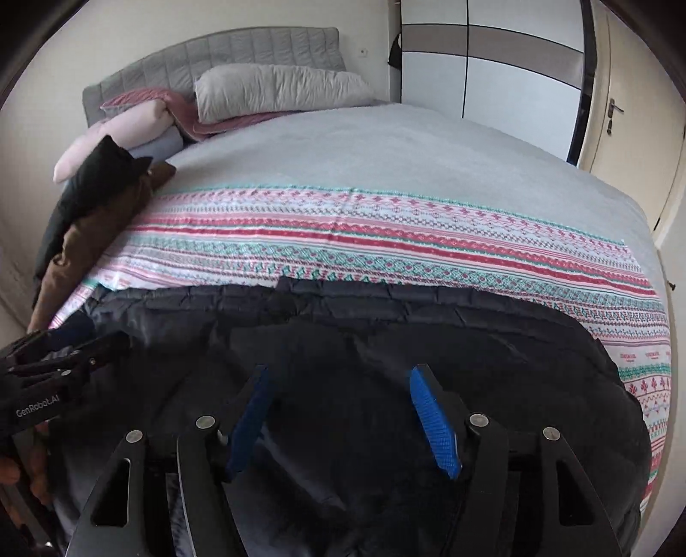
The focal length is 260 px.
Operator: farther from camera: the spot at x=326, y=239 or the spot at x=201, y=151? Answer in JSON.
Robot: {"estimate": "spot at x=201, y=151"}
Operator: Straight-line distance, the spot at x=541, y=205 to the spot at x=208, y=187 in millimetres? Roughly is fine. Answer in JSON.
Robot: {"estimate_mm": 775}
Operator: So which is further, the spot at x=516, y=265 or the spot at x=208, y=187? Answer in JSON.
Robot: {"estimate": "spot at x=208, y=187"}
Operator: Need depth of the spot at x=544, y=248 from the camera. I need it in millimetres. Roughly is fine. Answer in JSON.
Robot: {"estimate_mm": 339}
